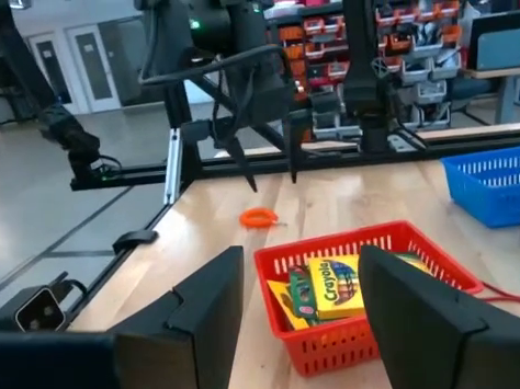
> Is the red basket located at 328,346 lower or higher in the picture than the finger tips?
Lower.
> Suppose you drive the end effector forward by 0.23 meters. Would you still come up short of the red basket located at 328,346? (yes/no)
No.
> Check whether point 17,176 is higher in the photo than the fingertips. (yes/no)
Yes.
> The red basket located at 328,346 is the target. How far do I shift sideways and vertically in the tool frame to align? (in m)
Right by 0.033 meters, down by 0.130 meters.
